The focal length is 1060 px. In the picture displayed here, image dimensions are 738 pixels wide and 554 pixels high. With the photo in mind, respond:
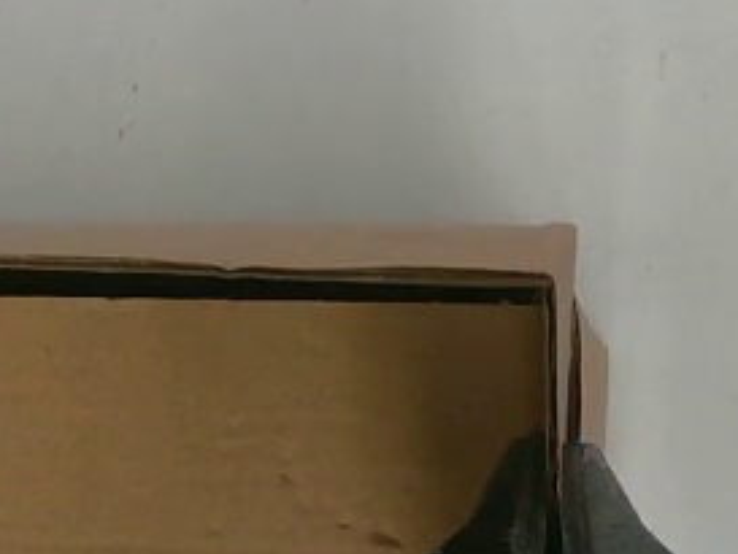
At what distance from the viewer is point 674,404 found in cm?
33.2

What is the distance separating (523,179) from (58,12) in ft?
0.57

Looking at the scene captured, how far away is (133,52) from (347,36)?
75 mm

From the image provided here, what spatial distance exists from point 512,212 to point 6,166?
0.18m

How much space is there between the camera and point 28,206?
39.3cm

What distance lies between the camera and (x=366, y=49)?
1.209ft

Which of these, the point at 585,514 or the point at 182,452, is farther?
the point at 182,452

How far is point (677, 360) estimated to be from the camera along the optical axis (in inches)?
13.11

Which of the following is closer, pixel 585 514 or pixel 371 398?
pixel 585 514

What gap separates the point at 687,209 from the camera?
13.26 inches

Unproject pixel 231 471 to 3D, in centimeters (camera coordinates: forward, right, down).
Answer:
(17.1, -2.1, 3.1)

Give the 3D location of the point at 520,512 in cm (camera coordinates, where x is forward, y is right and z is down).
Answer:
(11.2, 1.6, 2.5)

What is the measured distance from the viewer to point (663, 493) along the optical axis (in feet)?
1.08

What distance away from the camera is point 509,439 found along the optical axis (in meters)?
0.16

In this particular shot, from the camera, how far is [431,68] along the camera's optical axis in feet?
1.19

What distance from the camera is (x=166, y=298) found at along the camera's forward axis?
17.4cm

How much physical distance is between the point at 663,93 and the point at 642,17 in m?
0.03

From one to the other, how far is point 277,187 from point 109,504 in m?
0.21

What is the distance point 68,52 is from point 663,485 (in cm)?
25.2

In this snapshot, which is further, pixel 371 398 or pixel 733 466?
pixel 733 466

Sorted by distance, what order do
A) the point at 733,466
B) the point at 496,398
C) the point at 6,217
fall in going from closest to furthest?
the point at 496,398 < the point at 733,466 < the point at 6,217

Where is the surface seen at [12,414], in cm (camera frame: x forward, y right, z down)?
(18.1, -5.6, 2.3)

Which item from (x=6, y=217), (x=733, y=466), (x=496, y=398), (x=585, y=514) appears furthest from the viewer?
(x=6, y=217)
